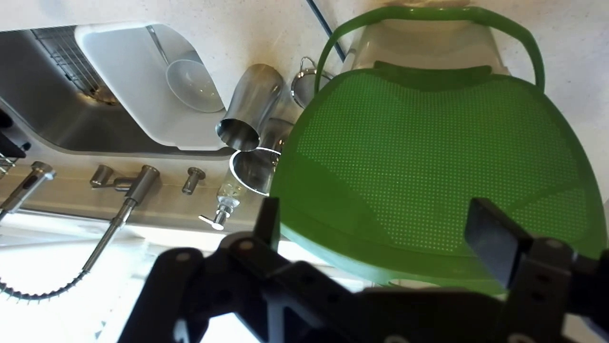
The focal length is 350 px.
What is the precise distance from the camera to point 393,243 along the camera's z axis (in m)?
0.27

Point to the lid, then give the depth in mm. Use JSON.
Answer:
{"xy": [418, 152], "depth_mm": 295}

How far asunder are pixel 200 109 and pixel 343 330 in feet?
3.40

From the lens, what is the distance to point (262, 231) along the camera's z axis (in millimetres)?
127

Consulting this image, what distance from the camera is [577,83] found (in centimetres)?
56.3

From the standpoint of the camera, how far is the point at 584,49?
0.52 m

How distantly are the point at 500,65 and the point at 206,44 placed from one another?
1.665ft

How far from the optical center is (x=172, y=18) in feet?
2.07

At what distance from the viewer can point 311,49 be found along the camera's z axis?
62.2 centimetres

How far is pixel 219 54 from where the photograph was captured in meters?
0.67

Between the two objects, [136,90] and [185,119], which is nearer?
[136,90]

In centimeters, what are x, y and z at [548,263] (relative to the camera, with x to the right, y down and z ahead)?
(7.1, 2.7, 10.2)

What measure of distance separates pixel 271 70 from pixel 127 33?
44.1 cm

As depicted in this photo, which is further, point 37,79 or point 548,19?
point 37,79

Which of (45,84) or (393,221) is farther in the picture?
(45,84)

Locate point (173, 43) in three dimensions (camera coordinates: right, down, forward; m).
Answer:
(-0.344, -0.336, 0.906)

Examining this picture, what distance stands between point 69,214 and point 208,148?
53.1cm

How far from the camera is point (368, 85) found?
0.34 metres
